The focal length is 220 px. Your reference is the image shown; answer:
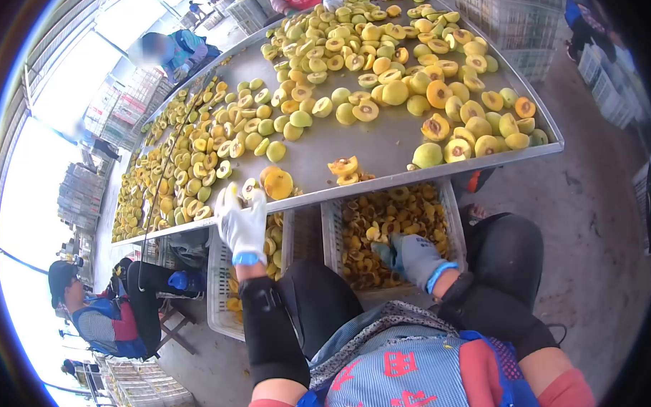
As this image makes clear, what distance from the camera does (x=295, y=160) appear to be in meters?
0.562

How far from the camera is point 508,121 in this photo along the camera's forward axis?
11.93 inches

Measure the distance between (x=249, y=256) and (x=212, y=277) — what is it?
523mm

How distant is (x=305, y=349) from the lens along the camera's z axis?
39.3 centimetres

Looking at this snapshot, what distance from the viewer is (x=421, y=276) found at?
1.067 ft

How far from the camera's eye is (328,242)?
584 mm

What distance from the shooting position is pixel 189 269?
100.5 cm

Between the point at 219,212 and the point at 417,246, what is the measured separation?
0.374 metres

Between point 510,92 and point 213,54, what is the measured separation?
72.60 inches

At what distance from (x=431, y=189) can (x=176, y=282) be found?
1.137 metres

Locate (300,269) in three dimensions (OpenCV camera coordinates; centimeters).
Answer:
(-5.3, 14.0, 45.2)

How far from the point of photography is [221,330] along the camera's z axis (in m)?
0.644

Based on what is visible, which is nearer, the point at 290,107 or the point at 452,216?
the point at 452,216

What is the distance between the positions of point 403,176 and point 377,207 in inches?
12.00

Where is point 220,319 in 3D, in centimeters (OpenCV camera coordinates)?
(-41.3, 45.2, 70.2)

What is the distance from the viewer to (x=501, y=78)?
1.286 ft

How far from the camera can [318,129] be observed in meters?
0.575

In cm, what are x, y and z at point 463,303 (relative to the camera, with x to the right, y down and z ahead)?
(21.0, 15.3, 26.1)

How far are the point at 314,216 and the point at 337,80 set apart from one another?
0.488 metres
